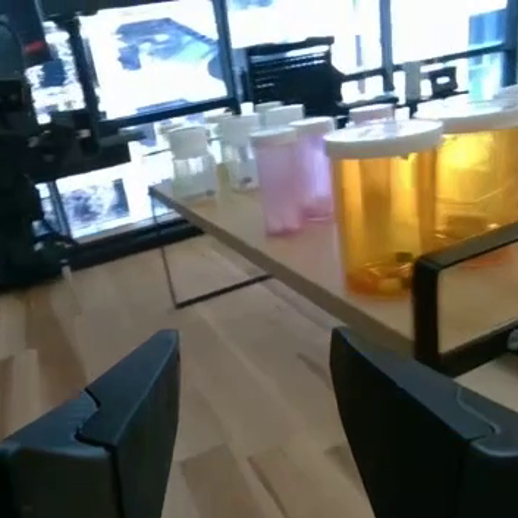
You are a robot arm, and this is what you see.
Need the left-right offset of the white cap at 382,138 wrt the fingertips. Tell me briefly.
0.050 metres to the right.
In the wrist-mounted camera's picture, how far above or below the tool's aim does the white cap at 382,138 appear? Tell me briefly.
0.038 metres up relative to the gripper axis.
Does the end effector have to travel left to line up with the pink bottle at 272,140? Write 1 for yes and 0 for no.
0
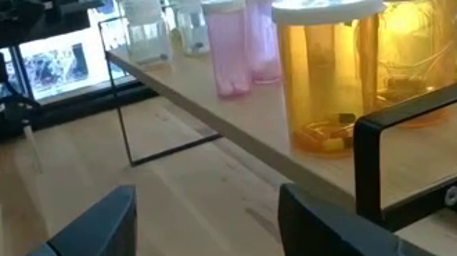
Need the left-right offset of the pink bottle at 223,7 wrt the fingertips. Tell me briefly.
0.019 metres to the right.
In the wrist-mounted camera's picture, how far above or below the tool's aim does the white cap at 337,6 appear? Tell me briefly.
0.038 metres up relative to the gripper axis.
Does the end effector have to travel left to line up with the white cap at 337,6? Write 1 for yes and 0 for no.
0
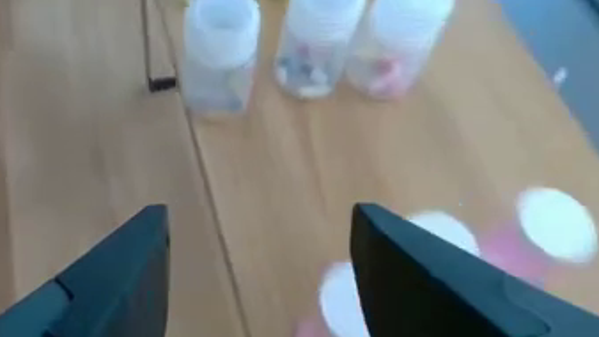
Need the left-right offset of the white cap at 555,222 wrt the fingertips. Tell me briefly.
0.146 metres to the right.
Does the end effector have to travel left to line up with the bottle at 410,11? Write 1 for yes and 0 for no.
0
